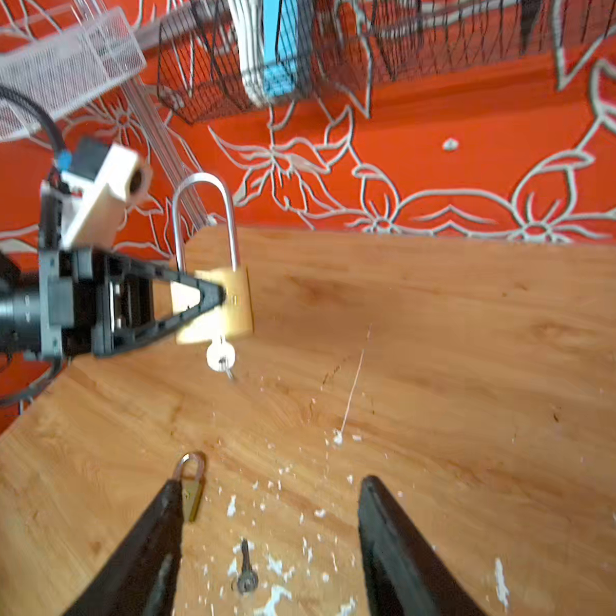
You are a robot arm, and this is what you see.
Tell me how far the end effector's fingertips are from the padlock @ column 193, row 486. 369 millimetres
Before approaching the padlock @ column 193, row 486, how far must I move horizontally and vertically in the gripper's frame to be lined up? left 91 millimetres, then down 287 millimetres
